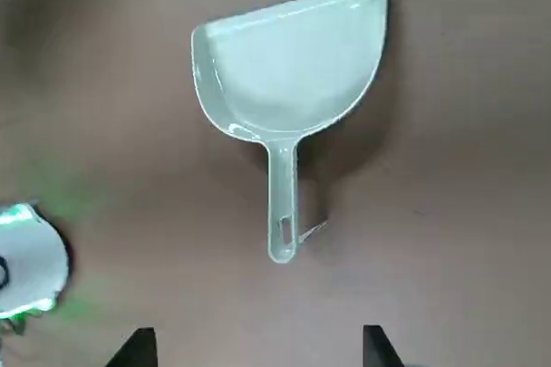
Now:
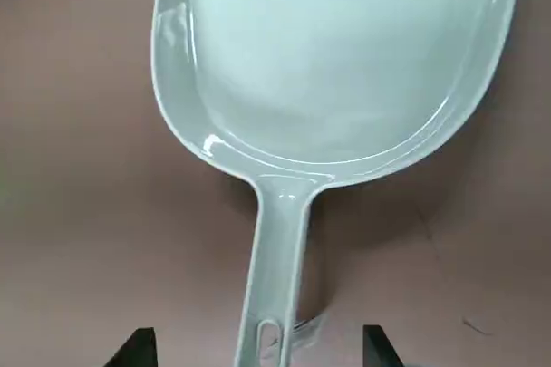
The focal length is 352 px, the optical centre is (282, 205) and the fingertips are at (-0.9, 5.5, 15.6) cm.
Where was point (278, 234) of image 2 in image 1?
[282, 171]
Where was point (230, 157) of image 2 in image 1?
[247, 134]
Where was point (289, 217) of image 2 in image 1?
[286, 160]
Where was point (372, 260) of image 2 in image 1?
[349, 183]
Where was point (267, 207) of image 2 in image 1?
[273, 157]
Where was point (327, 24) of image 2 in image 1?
[294, 43]
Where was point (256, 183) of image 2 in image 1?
[265, 143]
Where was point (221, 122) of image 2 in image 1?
[241, 117]
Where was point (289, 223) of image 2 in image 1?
[287, 163]
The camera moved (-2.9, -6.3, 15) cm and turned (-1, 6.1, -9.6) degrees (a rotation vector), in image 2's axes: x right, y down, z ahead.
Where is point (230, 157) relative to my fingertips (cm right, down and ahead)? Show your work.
In image 1: (247, 134)
Lens distortion: small
With the camera's turn undone = (247, 134) rotated by (1, -6.1, 9.6) degrees = (222, 118)
Shift in y = 118 − 157 = -39 px
Pixels from centre = 118 − 205 = -87 px
Depth = (focal length × move down − pixels from centre × move ahead) ÷ shift = (352 × (-6.3) − (-87) × 15) ÷ (-39) = (-2217.6 − (-1305)) ÷ (-39) = -912.6 ÷ (-39) = 23.4 cm
Right of the camera = (x − centre x) × depth ÷ focal length = (230 − 282) × 23.4 ÷ 352 = -3.5 cm
Down from the camera = (y − centre y) × depth ÷ focal length = (157 − 205) × 23.4 ÷ 352 = -3.2 cm
From the fingertips = (right, down, depth) − fingertips = (-3.5, -3.2, 23.4) − (-0.9, 5.5, 15.6) = (-2.6, -8.7, 7.8) cm
Between the fingers? no
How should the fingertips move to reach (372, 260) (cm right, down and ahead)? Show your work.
In image 1: (349, 183)
Lens distortion: small
With the camera's turn undone = (349, 183) rotated by (1, -6.1, 9.6) degrees = (314, 185)
Shift in y = 185 − 260 = -75 px
Pixels from centre = 185 − 205 = -20 px
Depth = (focal length × move down − pixels from centre × move ahead) ÷ shift = (352 × (-6.3) − (-20) × 15) ÷ (-75) = (-2217.6 − (-300)) ÷ (-75) = -1917.6 ÷ (-75) = 25.6 cm
Right of the camera = (x − centre x) × depth ÷ focal length = (372 − 282) × 25.6 ÷ 352 = 6.5 cm
Down from the camera = (y − centre y) × depth ÷ focal length = (260 − 205) × 25.6 ÷ 352 = 4.0 cm
From the fingertips = (right, down, depth) − fingertips = (6.5, 4.0, 25.6) − (-0.9, 5.5, 15.6) = (7.4, -1.5, 10.0) cm
Between the fingers? no
